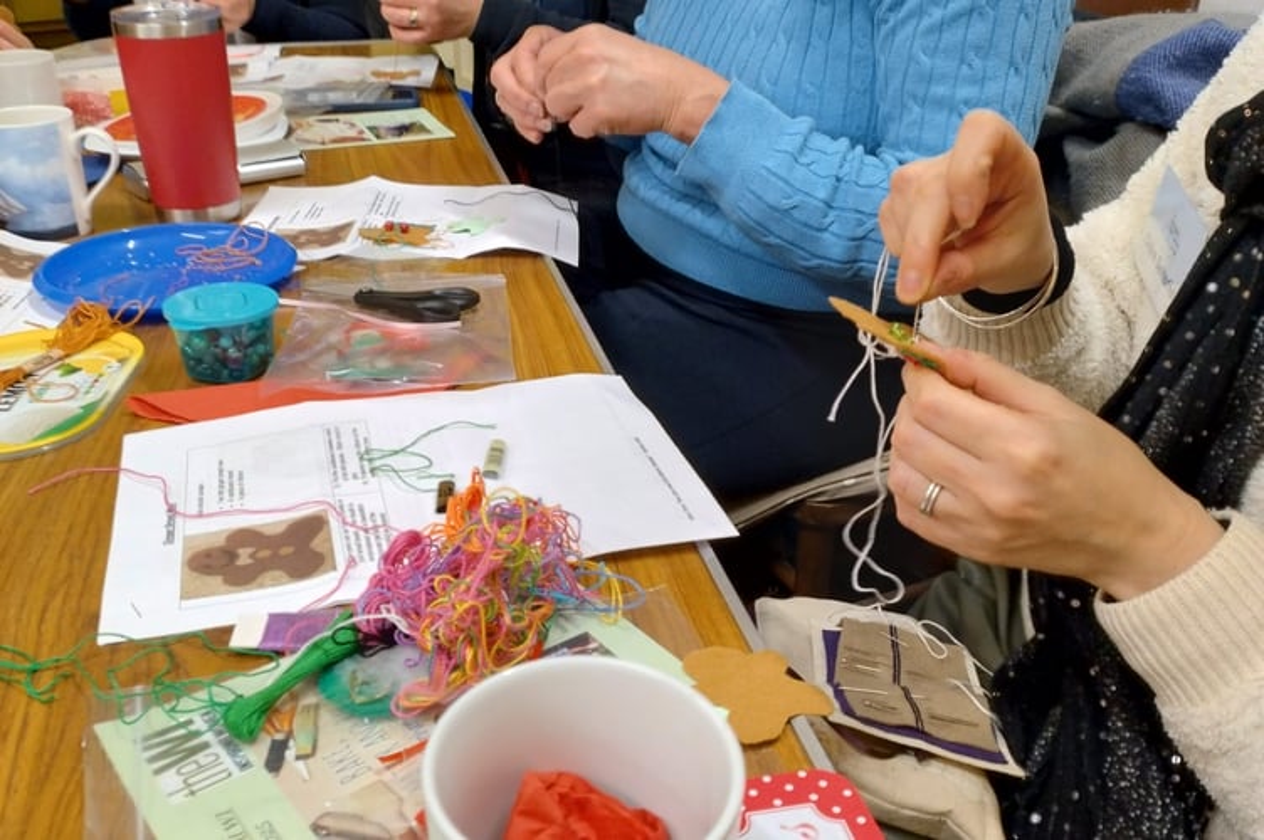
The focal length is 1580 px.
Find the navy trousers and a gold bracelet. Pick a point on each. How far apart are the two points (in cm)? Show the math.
Navy trousers: at (735, 375), depth ≈ 105.7 cm
Gold bracelet: at (1012, 313), depth ≈ 89.8 cm
Difference in the image plane ≈ 15.1 cm
Depth difference = 105.7 − 89.8 = 15.9 cm
Total distance = √(difference in the image plane² + depth difference²) = √(15.1² + 15.9²) = 21.9 cm
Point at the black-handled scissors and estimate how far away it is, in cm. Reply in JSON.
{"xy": [421, 303], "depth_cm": 95.8}
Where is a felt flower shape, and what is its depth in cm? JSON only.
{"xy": [753, 691], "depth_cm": 67.8}
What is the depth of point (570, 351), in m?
0.923
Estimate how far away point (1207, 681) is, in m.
0.728
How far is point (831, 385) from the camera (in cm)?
104.6
